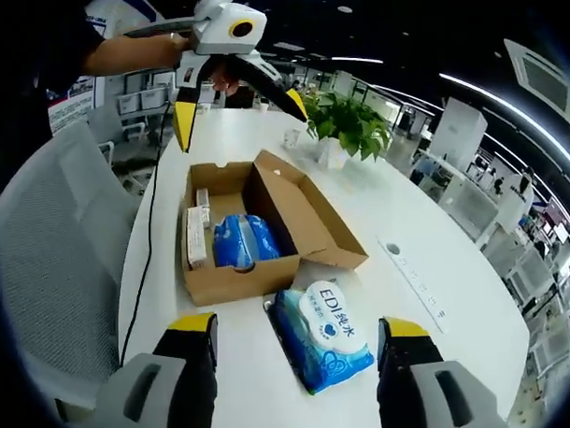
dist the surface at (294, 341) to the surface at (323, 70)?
about 7475 millimeters

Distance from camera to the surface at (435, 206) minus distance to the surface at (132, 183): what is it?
about -904 millimeters

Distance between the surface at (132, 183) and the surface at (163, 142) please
about 718 millimeters

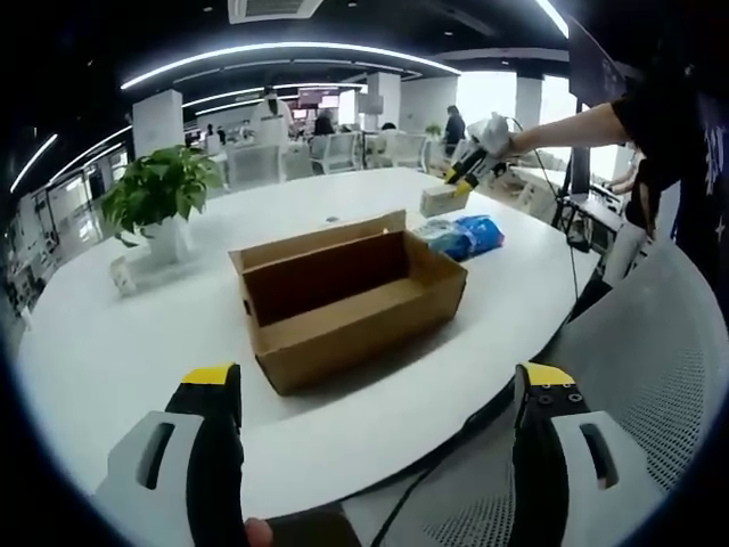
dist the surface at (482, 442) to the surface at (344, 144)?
about 3115 millimeters

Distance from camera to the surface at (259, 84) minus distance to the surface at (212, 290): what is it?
about 4084 millimeters

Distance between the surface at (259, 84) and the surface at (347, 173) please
about 6145 millimeters

